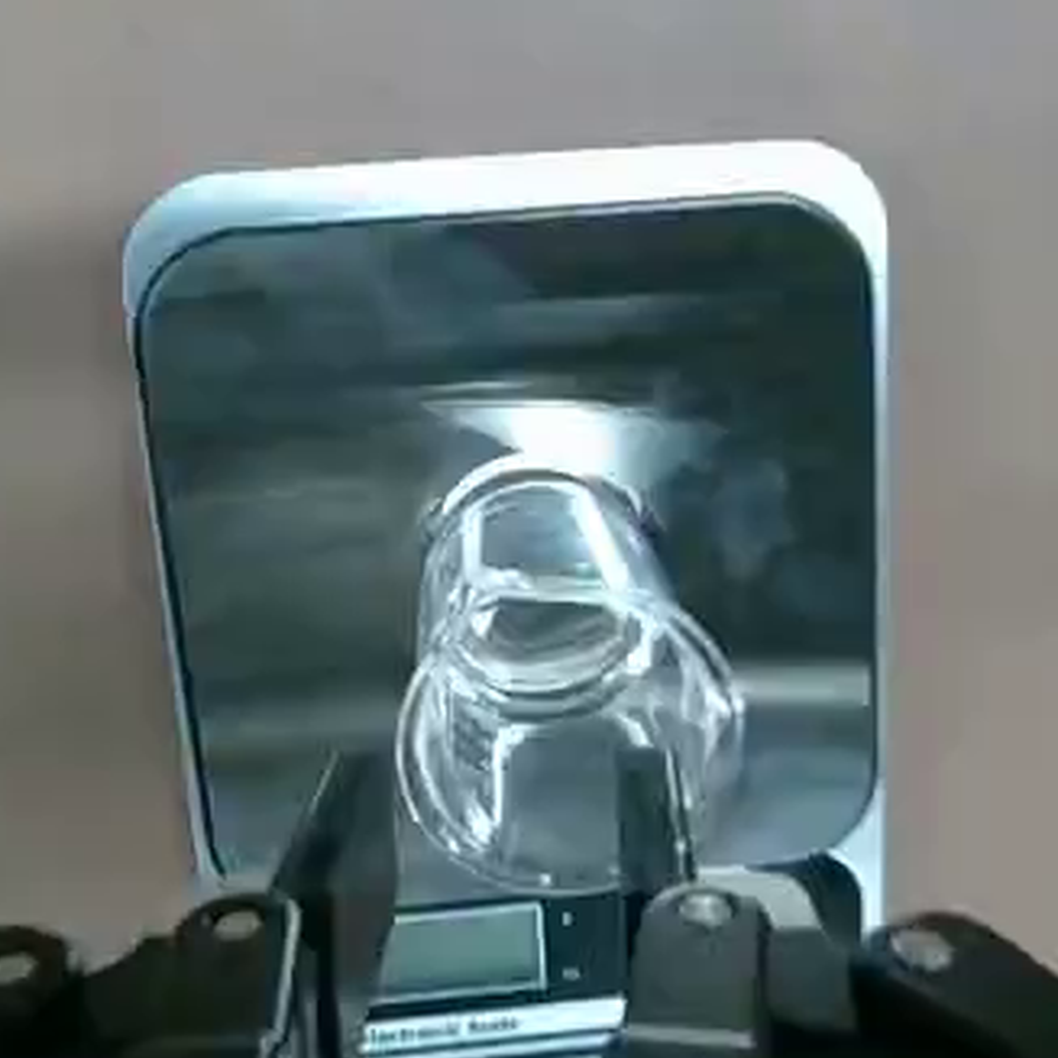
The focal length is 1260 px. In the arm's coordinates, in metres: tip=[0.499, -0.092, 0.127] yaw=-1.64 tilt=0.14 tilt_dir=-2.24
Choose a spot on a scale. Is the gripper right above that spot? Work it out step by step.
Scale: at (651, 321)
Spot straight below the gripper: (490, 603)
Offset right in the picture ≈ 0.034 m
Offset up in the picture ≈ 0.043 m
Picture right, in the arm's axes = (cos(yaw), sin(yaw)) = (cos(-1.64), sin(-1.64)) = (-0.069, -0.998)
Picture up, in the arm's axes = (-sin(yaw), cos(yaw)) = (0.998, -0.069)
Move = offset right * picture right + offset up * picture up = 0.034 * (-0.069, -0.998) + 0.043 * (0.998, -0.069) = (0.041, -0.037) m
Target = tip + move = (0.499, -0.092) + (0.041, -0.037) = (0.540, -0.129) m
Distance to move = sqrt(0.041^2 + (-0.037)^2) = 0.055 m
Lined up (within 0.02 m)? 0.055 >= 0.02, so no
